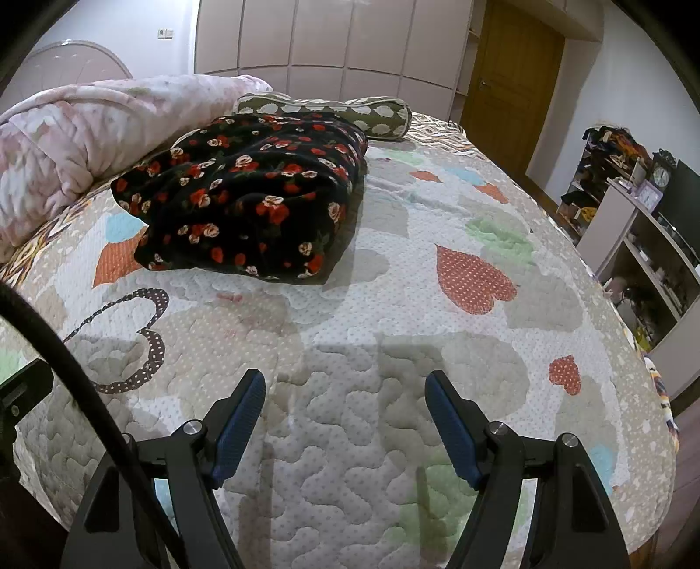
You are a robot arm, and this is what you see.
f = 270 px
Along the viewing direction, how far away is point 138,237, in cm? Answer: 23.6cm
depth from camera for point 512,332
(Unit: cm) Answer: 19.7cm
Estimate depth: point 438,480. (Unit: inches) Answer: 4.7in
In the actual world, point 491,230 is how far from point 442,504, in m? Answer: 0.307m
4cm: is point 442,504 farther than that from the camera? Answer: yes
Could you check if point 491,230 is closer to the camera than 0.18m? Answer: no
